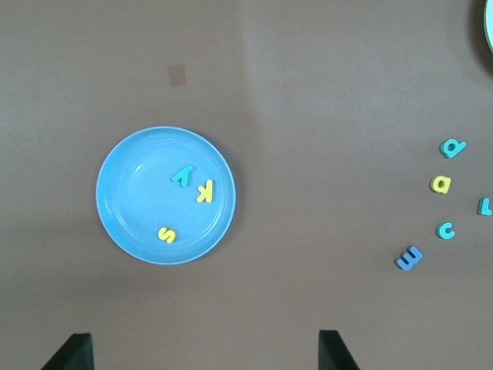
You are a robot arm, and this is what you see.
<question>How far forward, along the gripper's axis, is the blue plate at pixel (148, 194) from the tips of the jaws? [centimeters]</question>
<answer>40.0</answer>
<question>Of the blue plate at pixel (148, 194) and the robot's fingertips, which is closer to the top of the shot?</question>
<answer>the blue plate at pixel (148, 194)</answer>
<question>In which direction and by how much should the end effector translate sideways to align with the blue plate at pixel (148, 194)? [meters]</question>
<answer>0.113 left</answer>
